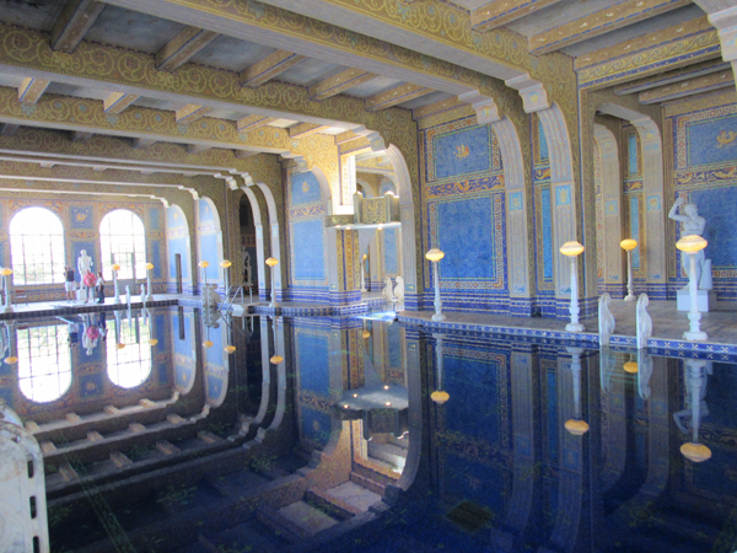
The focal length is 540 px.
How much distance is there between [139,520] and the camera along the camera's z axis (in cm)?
301

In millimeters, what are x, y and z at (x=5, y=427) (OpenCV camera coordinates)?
(-1492, 619, 2203)

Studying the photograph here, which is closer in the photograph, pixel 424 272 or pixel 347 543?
pixel 347 543

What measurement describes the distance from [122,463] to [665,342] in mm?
6416

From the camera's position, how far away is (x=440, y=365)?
6.58 meters

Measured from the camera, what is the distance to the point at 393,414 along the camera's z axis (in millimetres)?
4801

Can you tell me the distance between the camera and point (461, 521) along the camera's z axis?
2762 mm

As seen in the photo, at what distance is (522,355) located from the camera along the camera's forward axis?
273 inches

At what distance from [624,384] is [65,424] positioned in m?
5.32

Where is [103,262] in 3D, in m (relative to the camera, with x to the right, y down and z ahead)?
(-10.47, -0.56, 21.20)

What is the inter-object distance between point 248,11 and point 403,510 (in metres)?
5.02

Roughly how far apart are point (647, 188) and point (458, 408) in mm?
8432

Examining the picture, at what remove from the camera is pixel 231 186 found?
52.7 feet

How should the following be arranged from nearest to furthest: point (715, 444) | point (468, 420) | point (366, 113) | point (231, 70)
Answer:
point (715, 444), point (468, 420), point (231, 70), point (366, 113)

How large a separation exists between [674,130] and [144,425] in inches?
425

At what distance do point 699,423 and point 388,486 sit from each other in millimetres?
2480

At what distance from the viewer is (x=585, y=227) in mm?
8906

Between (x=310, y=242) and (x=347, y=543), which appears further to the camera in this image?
(x=310, y=242)

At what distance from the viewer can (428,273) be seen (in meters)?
11.8

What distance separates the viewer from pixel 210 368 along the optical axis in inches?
294

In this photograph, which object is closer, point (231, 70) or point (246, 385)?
point (246, 385)

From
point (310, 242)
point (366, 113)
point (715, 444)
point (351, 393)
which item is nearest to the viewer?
point (715, 444)

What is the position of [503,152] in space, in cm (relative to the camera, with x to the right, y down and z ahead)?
(246, -225, 979)
